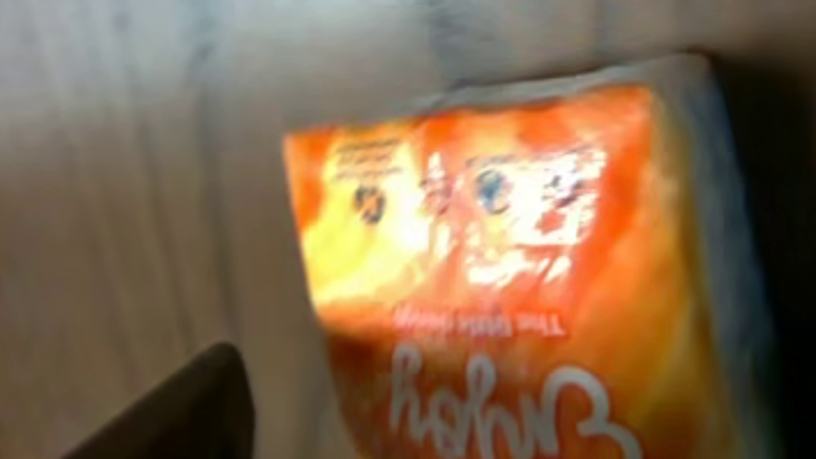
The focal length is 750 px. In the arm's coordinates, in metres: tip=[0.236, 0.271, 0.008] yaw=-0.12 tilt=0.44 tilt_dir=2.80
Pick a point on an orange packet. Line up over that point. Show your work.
Orange packet: pixel (526, 333)
Where the gripper would land: (494, 396)
Error right in the image ≈ 0.010 m
Error up in the image ≈ 0.021 m
Image right, in the arm's axes = (cos(yaw), sin(yaw)) = (cos(-0.12), sin(-0.12)) = (0.993, -0.120)
Image up, in the arm's axes = (-sin(yaw), cos(yaw)) = (0.120, 0.993)
Move = error right × image right + error up × image up = 0.010 × (0.993, -0.120) + 0.021 × (0.120, 0.993) = (0.012, 0.020) m
Goal = tip + move = (0.236, 0.271) + (0.012, 0.020) = (0.248, 0.291) m
Length of the move = √(0.012² + 0.020²) = 0.023 m
Lined up already (within 0.02 m)? 0.023 ≥ 0.02, so no
